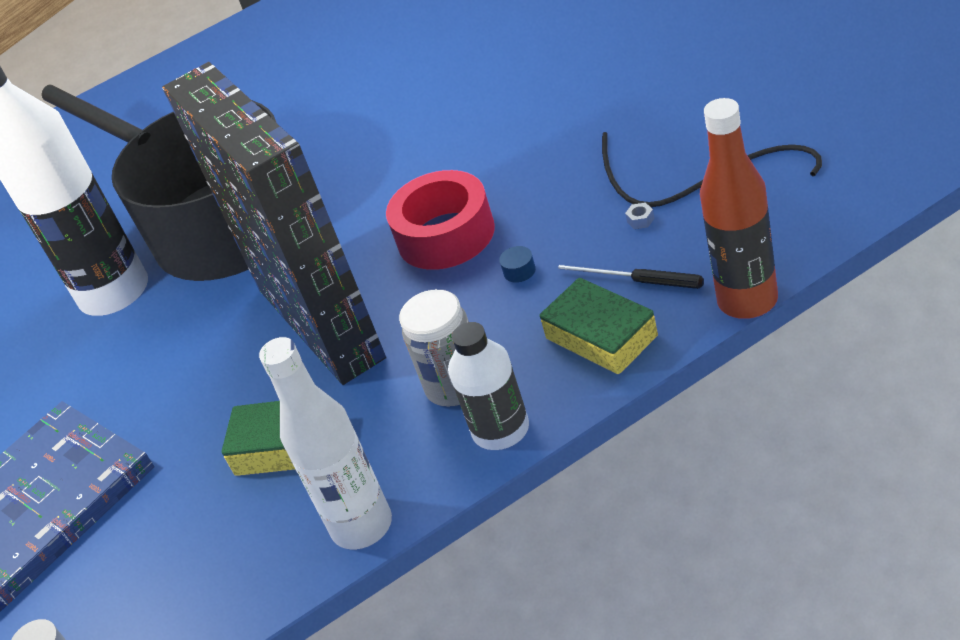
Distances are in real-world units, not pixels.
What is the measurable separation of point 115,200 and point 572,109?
59.4 centimetres

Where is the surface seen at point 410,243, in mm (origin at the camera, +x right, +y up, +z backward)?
(-75, 83, -1459)

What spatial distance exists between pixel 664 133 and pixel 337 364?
0.48 meters

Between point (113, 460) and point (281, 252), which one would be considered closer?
point (281, 252)

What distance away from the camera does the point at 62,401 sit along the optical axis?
1.43 meters

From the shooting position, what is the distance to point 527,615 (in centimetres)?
224.5

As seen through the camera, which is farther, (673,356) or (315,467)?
(673,356)

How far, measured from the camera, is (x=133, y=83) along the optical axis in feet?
6.31

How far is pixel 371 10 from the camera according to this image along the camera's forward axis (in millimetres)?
1913

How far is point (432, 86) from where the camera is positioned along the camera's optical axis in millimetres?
1736

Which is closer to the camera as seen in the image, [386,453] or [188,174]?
[386,453]

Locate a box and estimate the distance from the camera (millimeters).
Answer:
(276,219), 1231 millimeters

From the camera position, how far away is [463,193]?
4.933 ft

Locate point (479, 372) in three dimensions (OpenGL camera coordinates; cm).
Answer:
(0.0, -4.7, -120.4)

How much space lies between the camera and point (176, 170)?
65.19 inches

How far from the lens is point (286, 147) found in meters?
1.20

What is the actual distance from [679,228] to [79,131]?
2.941ft

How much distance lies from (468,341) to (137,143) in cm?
61.3

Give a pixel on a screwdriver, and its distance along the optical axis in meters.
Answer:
[650, 276], 1.368 meters
